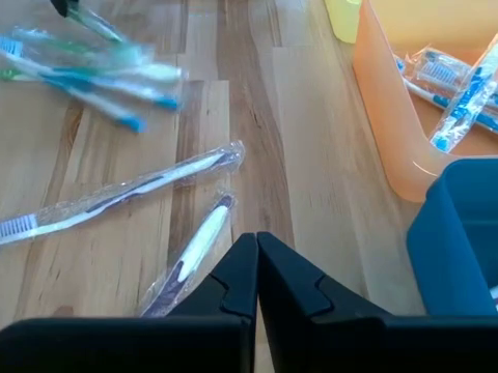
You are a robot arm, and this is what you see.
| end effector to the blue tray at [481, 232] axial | 109 millimetres. |
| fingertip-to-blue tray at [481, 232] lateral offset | Right: 164 millimetres. |
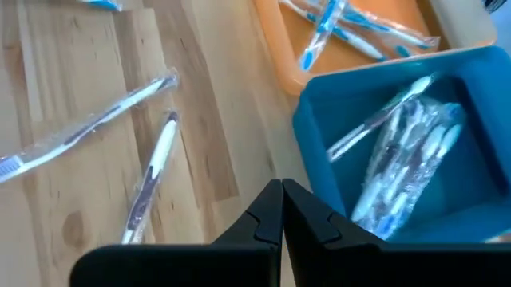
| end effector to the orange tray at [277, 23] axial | 182 millimetres. |
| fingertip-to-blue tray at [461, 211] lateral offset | Right: 226 millimetres. |
